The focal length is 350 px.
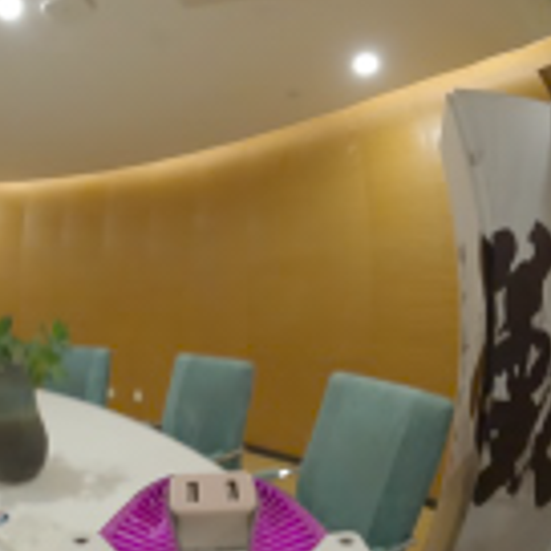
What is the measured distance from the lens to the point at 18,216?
3.10 meters

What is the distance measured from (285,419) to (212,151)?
8.171 ft

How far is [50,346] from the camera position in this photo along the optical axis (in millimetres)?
663

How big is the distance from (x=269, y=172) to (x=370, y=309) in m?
1.37

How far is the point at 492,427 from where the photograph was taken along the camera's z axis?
750 mm

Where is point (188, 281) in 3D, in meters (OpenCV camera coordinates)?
(-0.804, 0.045, 3.245)

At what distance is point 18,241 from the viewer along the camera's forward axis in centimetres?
308.3

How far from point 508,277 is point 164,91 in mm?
2239

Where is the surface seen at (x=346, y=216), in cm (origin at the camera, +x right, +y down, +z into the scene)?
(51.3, -43.0, 249.7)

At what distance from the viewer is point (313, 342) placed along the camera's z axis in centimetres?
256.1

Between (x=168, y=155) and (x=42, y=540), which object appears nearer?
(x=42, y=540)

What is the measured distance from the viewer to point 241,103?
2.37m

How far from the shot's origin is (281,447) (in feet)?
8.62

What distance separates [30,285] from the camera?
3.10m

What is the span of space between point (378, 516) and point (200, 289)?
266.4cm

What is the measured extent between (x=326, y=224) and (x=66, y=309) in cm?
268.1

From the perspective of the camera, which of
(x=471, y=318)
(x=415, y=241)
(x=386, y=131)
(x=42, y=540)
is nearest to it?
(x=42, y=540)

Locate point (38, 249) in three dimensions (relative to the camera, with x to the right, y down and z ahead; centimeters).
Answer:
(-246.6, -39.0, 316.6)

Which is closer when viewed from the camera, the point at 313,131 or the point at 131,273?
the point at 313,131

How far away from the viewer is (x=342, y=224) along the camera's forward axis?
251.3 cm

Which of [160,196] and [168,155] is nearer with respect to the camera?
[168,155]

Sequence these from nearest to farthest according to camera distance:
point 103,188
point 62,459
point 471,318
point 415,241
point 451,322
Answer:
1. point 62,459
2. point 471,318
3. point 451,322
4. point 415,241
5. point 103,188

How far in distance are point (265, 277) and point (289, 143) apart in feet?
3.70
